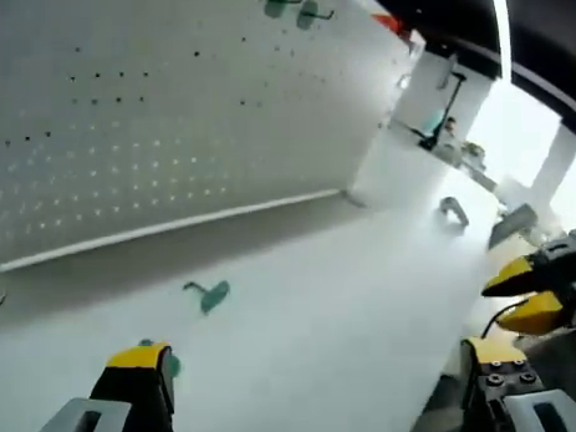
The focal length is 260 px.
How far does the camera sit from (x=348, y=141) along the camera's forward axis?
1.665 ft

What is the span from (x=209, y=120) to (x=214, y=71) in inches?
2.36

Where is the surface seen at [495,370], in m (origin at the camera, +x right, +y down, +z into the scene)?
(0.067, 0.051, 0.055)

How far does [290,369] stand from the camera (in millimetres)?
232

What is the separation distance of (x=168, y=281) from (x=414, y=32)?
5.485 metres

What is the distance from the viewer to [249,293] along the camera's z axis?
301 mm

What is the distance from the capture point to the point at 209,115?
290mm

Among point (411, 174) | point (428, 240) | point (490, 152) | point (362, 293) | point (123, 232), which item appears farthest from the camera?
point (490, 152)

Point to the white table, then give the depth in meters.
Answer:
(322,417), 0.192 meters

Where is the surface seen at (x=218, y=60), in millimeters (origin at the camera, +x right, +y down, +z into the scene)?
(-81, -171, 250)

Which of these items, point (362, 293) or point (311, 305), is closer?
point (311, 305)

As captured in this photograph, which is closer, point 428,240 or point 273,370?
point 273,370

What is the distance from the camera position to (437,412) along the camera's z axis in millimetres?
203

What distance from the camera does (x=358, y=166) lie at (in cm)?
59.4

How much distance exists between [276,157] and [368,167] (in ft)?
1.768

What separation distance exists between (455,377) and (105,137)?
1.642 ft

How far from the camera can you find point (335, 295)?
335 millimetres

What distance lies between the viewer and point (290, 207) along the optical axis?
488 millimetres
